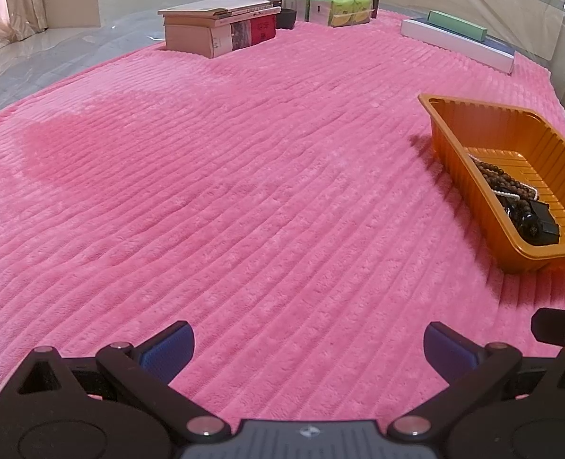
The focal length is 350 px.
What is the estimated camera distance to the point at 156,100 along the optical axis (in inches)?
18.78

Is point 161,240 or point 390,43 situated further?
point 390,43

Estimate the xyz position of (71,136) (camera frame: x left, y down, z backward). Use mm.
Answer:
(289, -126, -407)

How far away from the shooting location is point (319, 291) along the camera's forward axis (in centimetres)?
24.6

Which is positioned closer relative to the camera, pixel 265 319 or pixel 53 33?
pixel 265 319

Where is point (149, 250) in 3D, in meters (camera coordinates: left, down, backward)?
(0.106, 0.016, -0.267)

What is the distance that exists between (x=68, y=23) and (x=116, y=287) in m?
1.607

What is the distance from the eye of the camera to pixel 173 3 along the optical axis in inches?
49.80

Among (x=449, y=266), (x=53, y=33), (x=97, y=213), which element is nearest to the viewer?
(x=449, y=266)

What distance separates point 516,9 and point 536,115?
1364 mm

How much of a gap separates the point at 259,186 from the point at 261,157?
0.161 feet

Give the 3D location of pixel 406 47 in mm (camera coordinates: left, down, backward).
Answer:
(-305, -466, -773)

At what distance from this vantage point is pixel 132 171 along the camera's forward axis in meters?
0.346

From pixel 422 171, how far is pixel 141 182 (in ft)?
0.973

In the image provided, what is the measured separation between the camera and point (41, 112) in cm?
47.8

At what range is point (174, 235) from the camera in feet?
0.923

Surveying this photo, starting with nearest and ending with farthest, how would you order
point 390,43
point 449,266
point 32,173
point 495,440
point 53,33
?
point 495,440
point 449,266
point 32,173
point 390,43
point 53,33

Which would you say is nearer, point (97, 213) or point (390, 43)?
point (97, 213)

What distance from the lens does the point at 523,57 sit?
1.032 metres

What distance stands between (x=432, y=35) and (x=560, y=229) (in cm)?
77.6

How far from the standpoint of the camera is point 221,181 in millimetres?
334

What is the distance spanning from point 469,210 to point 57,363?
35.2 centimetres

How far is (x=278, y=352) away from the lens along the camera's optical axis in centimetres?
21.1
